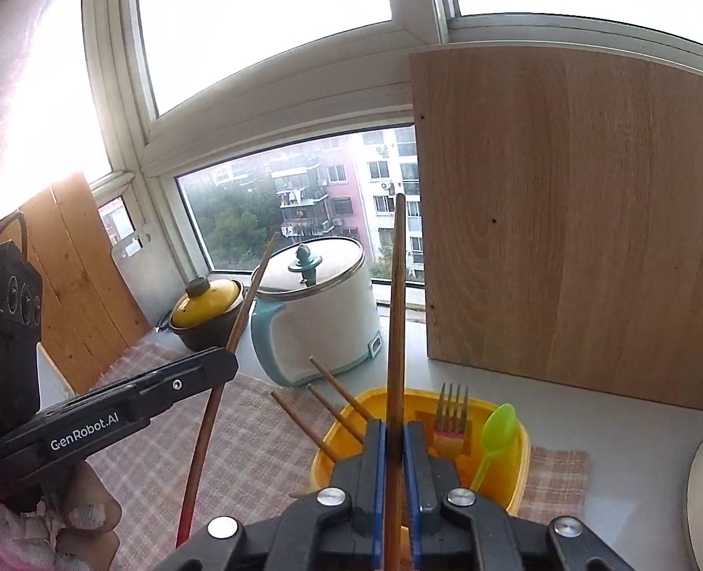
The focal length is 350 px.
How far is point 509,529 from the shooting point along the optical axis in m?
0.06

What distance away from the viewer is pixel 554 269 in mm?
347

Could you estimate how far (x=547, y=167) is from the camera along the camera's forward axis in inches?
12.25

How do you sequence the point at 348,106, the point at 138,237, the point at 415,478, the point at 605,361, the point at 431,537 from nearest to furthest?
the point at 431,537 < the point at 415,478 < the point at 605,361 < the point at 348,106 < the point at 138,237

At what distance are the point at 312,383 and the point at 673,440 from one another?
51.3 centimetres

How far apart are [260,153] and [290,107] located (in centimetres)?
18.1

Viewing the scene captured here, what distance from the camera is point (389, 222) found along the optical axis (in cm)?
58.9

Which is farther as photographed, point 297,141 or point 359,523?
point 297,141

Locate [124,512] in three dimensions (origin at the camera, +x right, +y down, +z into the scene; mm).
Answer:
(-343, 303, 341)

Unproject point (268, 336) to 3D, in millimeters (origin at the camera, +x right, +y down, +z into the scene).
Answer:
(-106, 62, 426)

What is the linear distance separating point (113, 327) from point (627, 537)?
1.00 m

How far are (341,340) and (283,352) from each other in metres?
0.08

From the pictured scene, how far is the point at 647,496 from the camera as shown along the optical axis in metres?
0.21

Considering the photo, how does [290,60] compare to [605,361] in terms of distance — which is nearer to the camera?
[605,361]

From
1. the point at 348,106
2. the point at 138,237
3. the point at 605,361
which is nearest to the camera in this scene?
the point at 605,361

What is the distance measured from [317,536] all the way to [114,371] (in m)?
0.82

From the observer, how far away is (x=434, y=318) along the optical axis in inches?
18.15

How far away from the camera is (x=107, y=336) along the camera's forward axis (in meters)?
0.68

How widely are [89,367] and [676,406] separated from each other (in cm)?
111.2

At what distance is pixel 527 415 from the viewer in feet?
1.19

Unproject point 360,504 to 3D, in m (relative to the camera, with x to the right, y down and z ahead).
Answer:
(0.001, 0.052, 0.071)

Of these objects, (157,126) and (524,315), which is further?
(157,126)

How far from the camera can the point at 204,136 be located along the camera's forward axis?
0.59 meters
